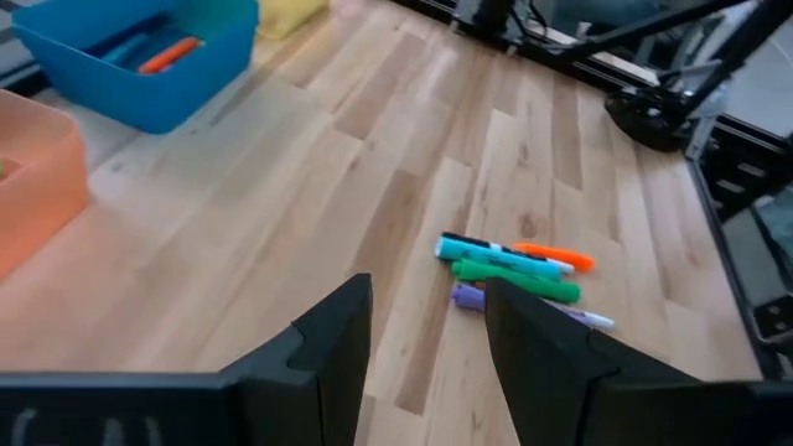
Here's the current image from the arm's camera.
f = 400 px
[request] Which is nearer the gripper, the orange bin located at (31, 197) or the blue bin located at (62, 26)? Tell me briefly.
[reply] Closer one's the orange bin.
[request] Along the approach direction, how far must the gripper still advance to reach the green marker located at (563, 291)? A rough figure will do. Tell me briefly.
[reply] That'd be 226 millimetres.
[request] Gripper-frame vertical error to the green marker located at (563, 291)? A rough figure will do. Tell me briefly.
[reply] Shift 124 millimetres down.
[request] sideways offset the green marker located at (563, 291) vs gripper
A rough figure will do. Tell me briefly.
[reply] It comes to 138 millimetres to the right.
